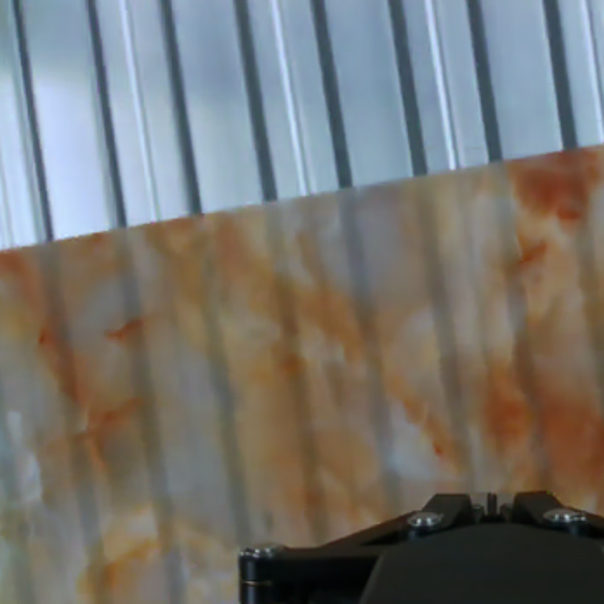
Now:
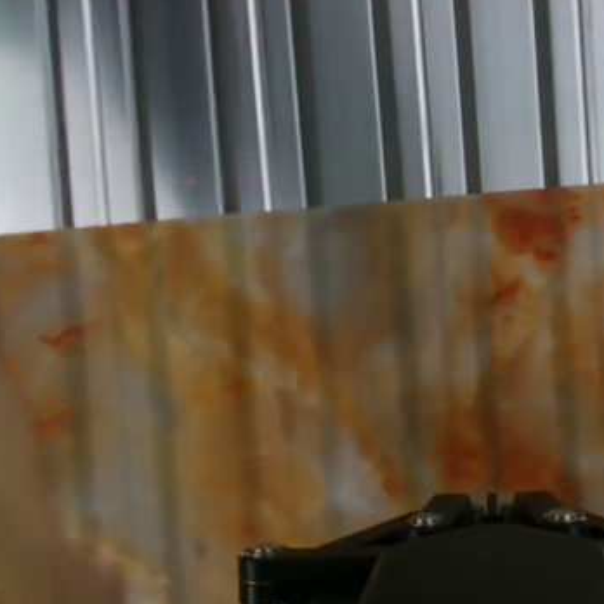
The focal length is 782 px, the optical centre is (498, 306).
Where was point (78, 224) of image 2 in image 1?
[132, 223]
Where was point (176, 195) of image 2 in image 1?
[219, 188]
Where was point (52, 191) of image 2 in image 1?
[106, 195]
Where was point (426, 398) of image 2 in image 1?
[466, 361]
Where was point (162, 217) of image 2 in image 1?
[207, 210]
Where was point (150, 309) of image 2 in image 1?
[203, 298]
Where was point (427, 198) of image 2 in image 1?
[451, 170]
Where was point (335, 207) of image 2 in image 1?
[366, 186]
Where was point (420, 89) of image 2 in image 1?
[437, 67]
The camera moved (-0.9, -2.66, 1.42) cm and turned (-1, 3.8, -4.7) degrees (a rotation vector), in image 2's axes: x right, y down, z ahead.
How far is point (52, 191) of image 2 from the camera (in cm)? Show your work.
Match in image 1: (106, 195)
Lens distortion: small
Without the rotation = (106, 195) rotated by (1, -3.8, 4.7) degrees = (49, 142)
Disparity in y = 142 - 191 = -49 px
Pixels from centre = 142 - 306 = -164 px
Depth = (focal length * move down - pixels from centre * move ahead) / disparity = (782 * (-2.66) - (-164) * 1.42) / (-49) = (-2080.12 - (-232.88)) / (-49) = -1847.24 / (-49) = 37.7 cm
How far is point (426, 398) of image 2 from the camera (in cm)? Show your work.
Match in image 1: (466, 361)
Lens distortion: small
Without the rotation = (466, 361) rotated by (1, -3.8, 4.7) degrees = (410, 343)
Disparity in y = 343 - 398 = -55 px
Pixels from centre = 343 - 306 = 37 px
Depth = (focal length * move down - pixels from centre * move ahead) / disparity = (782 * (-2.66) - 37 * 1.42) / (-55) = (-2080.12 - 52.54) / (-55) = -2132.66 / (-55) = 38.8 cm
